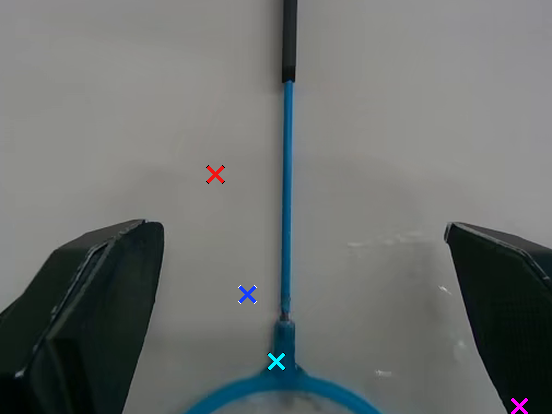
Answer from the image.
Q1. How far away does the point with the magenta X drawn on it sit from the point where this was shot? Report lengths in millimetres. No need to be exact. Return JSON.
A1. {"value_mm": 71}

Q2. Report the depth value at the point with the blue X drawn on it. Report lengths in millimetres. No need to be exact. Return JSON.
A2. {"value_mm": 110}

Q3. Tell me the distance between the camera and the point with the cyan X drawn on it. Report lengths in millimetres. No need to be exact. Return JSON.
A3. {"value_mm": 105}

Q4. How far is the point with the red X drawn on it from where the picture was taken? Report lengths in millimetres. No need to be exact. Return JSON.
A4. {"value_mm": 118}

